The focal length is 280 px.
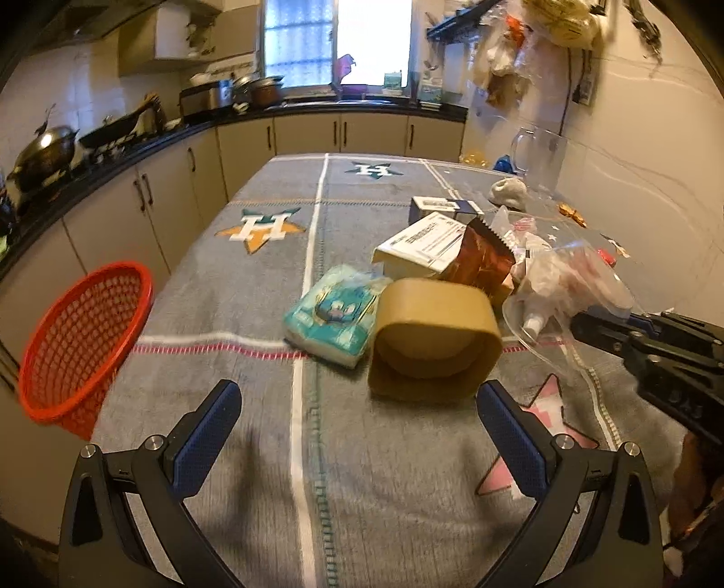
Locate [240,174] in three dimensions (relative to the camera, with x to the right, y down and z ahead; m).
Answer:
(-0.717, -0.758, 1.433)

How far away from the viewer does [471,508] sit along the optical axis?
103 millimetres

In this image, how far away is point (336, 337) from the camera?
16.1cm

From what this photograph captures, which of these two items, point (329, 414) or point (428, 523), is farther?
point (329, 414)

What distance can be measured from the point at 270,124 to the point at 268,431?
5.236 ft

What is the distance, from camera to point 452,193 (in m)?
0.408

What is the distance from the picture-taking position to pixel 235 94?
137.2 centimetres

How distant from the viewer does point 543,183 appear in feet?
1.546

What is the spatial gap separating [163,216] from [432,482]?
49.14 inches

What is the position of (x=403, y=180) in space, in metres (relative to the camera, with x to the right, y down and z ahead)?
(0.074, -0.206, 0.439)

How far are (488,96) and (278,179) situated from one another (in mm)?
1061

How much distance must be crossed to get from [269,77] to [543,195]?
5.828ft

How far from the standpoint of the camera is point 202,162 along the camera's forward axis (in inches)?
45.35

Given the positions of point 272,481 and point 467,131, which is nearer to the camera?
point 272,481

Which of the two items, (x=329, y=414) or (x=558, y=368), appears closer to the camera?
(x=329, y=414)

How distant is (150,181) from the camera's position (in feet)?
2.548

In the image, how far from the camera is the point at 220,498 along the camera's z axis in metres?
0.099

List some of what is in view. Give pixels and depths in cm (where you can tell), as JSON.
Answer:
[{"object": "teal tissue pack", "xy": [335, 317], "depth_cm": 17.2}, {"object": "red basket", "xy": [86, 344]}, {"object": "grey tablecloth", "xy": [254, 290], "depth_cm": 21.4}, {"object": "brown tape roll", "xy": [430, 344], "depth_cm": 12.8}]
